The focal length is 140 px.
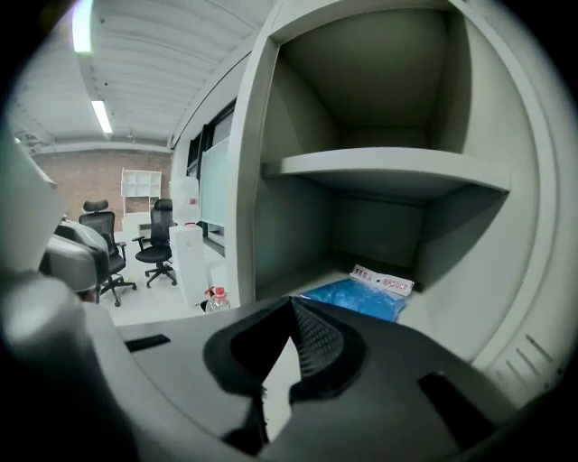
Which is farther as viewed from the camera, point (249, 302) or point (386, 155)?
point (249, 302)

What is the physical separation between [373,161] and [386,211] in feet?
1.181

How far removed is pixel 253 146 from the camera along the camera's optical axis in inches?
5.47

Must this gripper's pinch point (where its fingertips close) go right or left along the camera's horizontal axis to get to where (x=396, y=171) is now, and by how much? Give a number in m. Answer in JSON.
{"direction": "right", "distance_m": 0.103}

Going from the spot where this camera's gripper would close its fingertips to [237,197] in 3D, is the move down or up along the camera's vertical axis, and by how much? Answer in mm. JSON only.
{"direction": "up", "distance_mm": 90}

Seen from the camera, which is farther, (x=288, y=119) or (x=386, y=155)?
(x=288, y=119)

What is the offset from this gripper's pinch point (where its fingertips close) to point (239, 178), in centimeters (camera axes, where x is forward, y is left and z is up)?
(3.2, 5.0, 11.1)

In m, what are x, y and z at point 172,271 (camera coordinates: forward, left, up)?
(1.633, 1.814, -0.604)

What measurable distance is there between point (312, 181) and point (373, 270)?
0.971 ft

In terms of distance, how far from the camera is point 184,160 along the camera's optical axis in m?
2.505

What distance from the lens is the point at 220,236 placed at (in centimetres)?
196.5

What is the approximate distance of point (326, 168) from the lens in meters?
0.137

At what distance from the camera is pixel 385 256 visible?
0.400m

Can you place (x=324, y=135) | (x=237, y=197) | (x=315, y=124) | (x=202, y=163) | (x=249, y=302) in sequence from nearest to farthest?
(x=237, y=197) → (x=249, y=302) → (x=315, y=124) → (x=324, y=135) → (x=202, y=163)

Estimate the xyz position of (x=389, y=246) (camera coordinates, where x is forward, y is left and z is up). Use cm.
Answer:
(39.0, -31.8, -5.1)

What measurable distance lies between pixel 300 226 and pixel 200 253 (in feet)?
4.289

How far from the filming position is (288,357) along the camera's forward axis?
12.7 centimetres

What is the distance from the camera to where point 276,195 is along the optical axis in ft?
0.756

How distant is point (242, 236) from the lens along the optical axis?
0.155 m

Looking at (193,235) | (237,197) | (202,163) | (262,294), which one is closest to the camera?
(237,197)

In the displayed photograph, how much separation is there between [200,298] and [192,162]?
8.880 feet

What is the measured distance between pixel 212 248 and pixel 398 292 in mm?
2252

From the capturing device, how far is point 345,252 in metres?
0.478

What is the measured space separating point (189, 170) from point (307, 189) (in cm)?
350.6

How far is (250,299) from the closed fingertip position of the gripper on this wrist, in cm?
10.0

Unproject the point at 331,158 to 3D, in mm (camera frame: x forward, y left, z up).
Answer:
(131, -42, 77)
